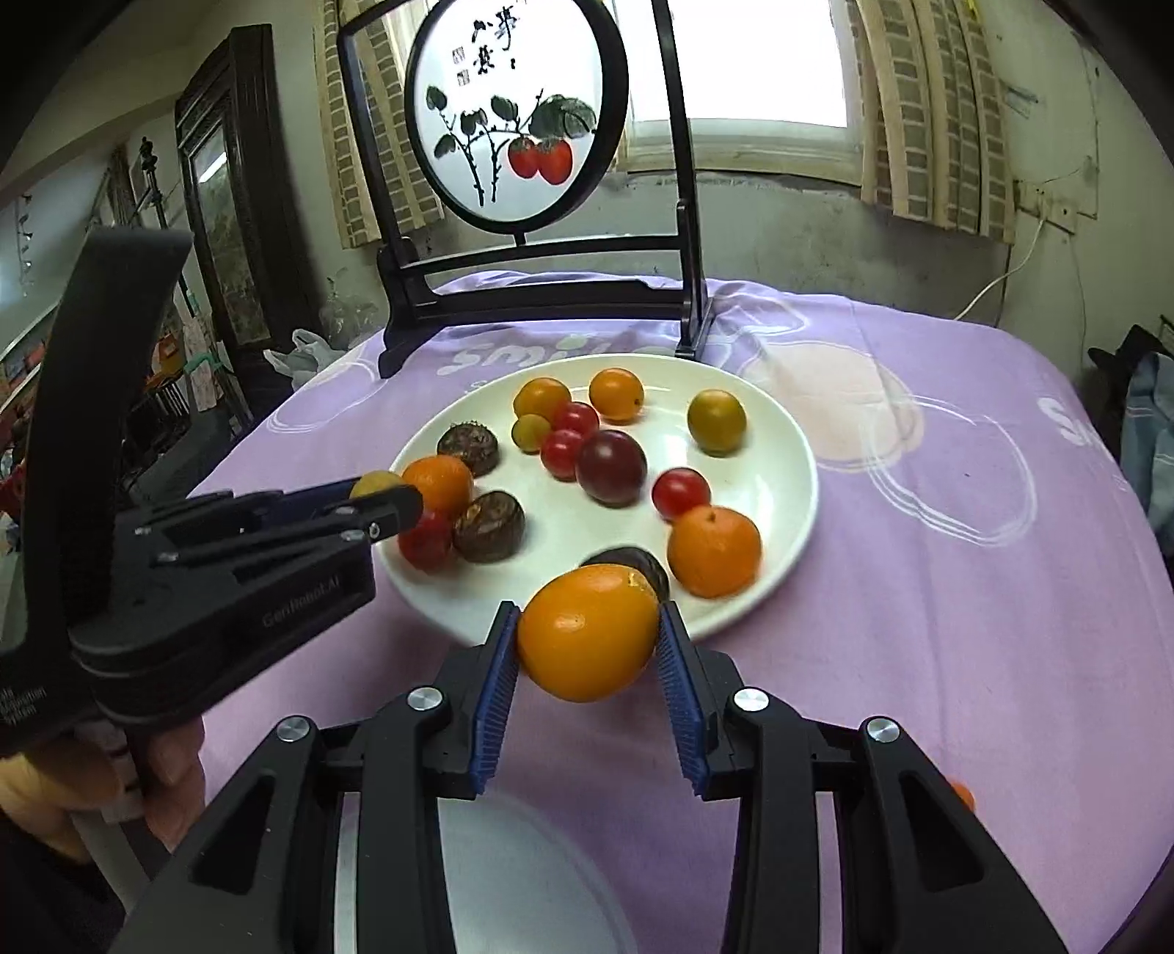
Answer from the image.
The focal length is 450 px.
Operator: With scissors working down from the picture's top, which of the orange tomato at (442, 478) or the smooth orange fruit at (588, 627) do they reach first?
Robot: the orange tomato
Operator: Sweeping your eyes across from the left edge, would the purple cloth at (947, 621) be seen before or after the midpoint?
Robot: after
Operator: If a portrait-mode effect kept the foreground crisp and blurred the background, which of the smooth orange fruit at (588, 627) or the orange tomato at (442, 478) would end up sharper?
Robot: the smooth orange fruit
